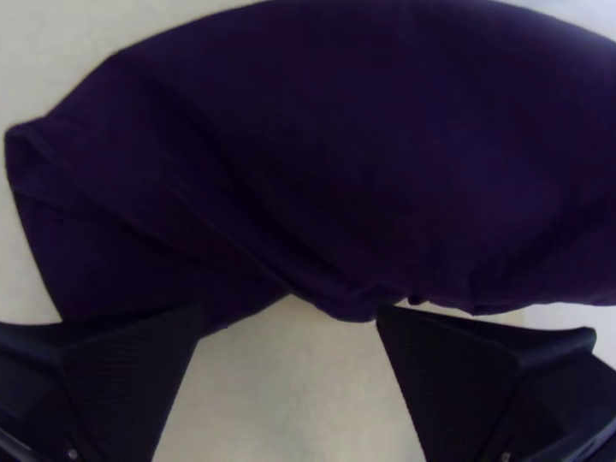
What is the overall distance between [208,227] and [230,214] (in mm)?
12

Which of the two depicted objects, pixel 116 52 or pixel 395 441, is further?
pixel 395 441

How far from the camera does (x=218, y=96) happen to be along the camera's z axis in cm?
11.9

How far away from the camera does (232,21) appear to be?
0.397 feet

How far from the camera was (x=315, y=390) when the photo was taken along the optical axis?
0.184 meters

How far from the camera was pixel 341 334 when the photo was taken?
7.73 inches

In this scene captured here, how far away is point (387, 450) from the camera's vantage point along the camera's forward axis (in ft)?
0.798

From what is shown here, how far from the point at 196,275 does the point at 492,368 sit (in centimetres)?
12.1

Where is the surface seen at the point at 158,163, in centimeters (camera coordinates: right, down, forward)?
(-6.4, -2.9, 11.3)

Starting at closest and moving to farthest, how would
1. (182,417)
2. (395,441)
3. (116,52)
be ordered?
(116,52), (182,417), (395,441)

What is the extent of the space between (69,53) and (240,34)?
92 millimetres

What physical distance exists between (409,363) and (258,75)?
133 mm

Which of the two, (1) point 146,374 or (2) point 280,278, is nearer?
(1) point 146,374

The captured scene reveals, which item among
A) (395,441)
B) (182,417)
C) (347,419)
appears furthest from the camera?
(395,441)

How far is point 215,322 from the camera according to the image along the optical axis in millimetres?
137

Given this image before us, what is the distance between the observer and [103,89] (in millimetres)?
98

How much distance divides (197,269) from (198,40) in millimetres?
112

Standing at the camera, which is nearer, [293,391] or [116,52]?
[116,52]

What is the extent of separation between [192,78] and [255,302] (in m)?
0.115

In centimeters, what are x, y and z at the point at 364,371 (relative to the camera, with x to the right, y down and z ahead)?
(4.6, 11.1, 21.2)

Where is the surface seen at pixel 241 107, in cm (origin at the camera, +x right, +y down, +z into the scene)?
(-2.9, -5.6, 12.2)

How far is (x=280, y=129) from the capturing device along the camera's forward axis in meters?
0.127

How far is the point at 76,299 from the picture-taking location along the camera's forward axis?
9.9 centimetres
